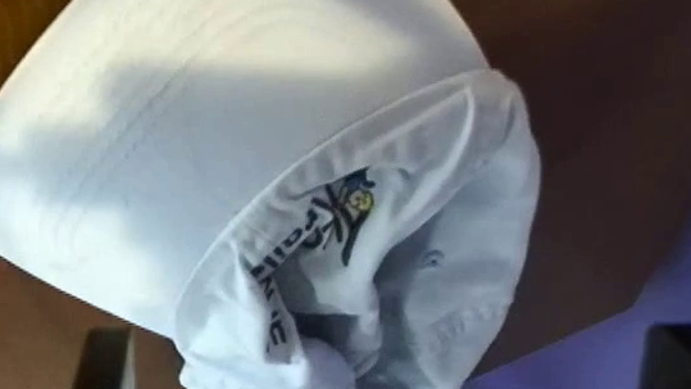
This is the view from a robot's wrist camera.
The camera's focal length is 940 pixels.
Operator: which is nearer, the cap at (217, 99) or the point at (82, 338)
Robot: The cap at (217, 99)
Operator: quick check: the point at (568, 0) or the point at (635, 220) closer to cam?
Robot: The point at (568, 0)
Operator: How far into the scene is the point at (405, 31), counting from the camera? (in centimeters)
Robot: 24.8 centimetres
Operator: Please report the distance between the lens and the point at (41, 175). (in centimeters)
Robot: 24.5 centimetres
